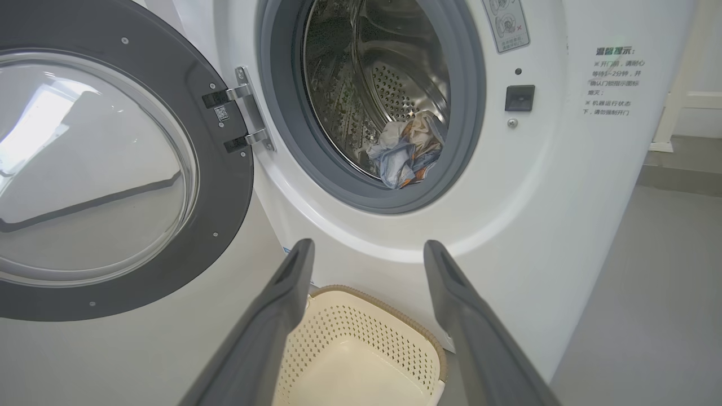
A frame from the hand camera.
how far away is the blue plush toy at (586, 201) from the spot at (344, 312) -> I'd need a view that shows the blue plush toy, and this one doesn't.
Locate a cream basket with one point. -> (361, 332)
What distance is there between the spot at (97, 205) and the spot at (109, 302)? -> About 16.5 cm
